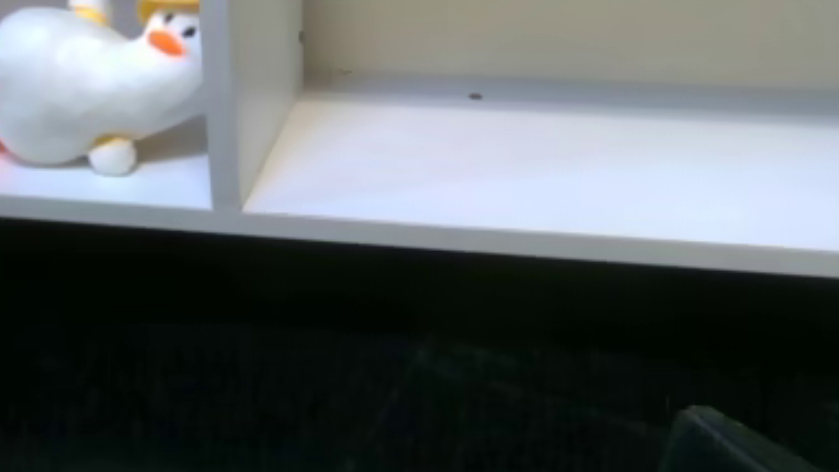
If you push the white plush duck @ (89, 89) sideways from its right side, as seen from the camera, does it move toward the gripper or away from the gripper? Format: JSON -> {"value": "away from the gripper"}
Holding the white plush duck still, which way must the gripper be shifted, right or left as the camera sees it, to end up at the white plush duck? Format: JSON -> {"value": "left"}
